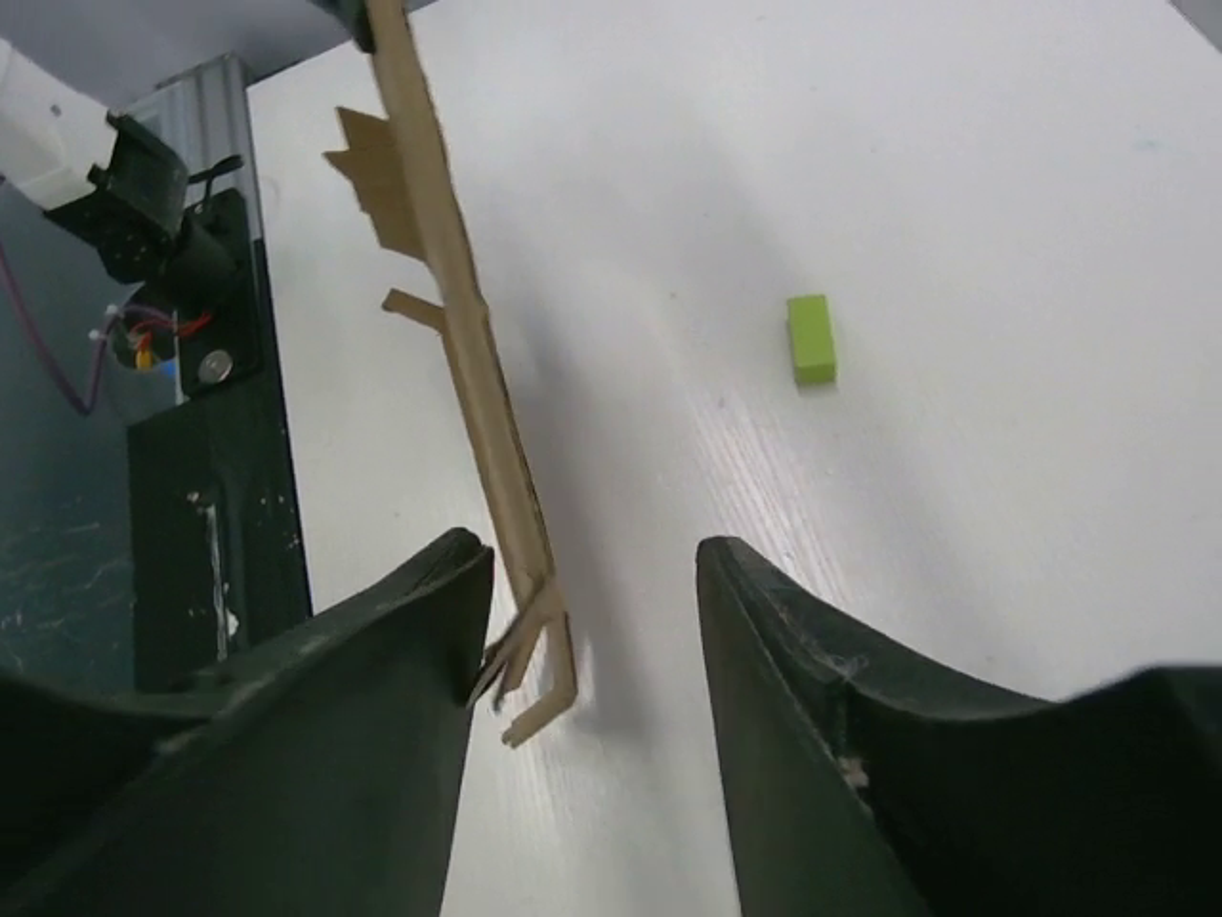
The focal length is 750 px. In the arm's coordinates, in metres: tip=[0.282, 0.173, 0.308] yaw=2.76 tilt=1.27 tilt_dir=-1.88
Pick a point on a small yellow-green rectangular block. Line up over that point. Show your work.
Small yellow-green rectangular block: at (812, 344)
Spot straight below the gripper: (716, 686)
Offset right in the image ≈ 0.070 m
Offset up in the image ≈ 0.197 m
Image right, in the arm's axes = (cos(yaw), sin(yaw)) = (cos(2.76), sin(2.76)) = (-0.928, 0.372)
Image up, in the arm's axes = (-sin(yaw), cos(yaw)) = (-0.372, -0.928)
Move = offset right * image right + offset up * image up = 0.070 * (-0.928, 0.372) + 0.197 * (-0.372, -0.928) = (-0.138, -0.157) m
Goal = tip + move = (0.282, 0.173) + (-0.138, -0.157) = (0.144, 0.016) m
Distance to move = sqrt((-0.138)^2 + (-0.157)^2) = 0.209 m
Lined up to begin with (within 0.02 m)? 0.209 >= 0.02, so no
